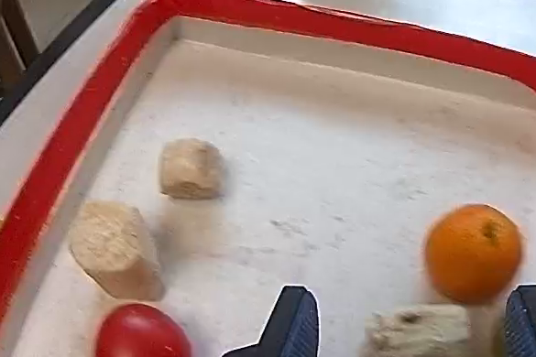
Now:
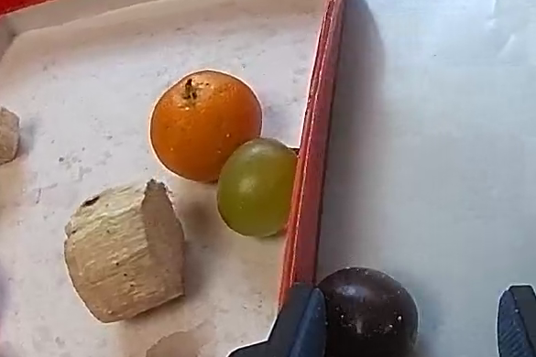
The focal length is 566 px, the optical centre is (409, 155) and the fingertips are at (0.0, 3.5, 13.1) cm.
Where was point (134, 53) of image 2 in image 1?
[353, 129]
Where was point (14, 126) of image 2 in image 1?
[222, 170]
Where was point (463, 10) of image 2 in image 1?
out of view
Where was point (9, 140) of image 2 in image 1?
[217, 186]
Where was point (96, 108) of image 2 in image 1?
[317, 179]
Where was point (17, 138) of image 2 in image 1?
[220, 183]
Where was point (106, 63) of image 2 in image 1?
[321, 129]
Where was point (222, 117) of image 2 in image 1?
[511, 261]
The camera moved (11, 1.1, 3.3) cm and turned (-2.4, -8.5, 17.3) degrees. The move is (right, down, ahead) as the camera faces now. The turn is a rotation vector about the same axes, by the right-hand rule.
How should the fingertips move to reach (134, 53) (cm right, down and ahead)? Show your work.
Match in image 1: (353, 129)
Lens distortion: too large to triangulate
Depth ≈ 21.8 cm
Right of the camera ≈ -11.7 cm
Down from the camera ≈ -4.4 cm
Offset = (right, down, depth) - fingertips = (-11.7, -4.4, 21.8) - (0.0, 3.5, 13.1) = (-11.7, -7.9, 8.7) cm
Is that point where the fingertips would close? no
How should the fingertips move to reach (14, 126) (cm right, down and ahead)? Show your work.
Match in image 1: (222, 170)
Lens distortion: too large to triangulate
Depth ≈ 19.7 cm
Right of the camera ≈ -16.7 cm
Down from the camera ≈ -1.2 cm
Offset = (right, down, depth) - fingertips = (-16.7, -1.2, 19.7) - (0.0, 3.5, 13.1) = (-16.7, -4.7, 6.6) cm
Is that point where the fingertips would close? no
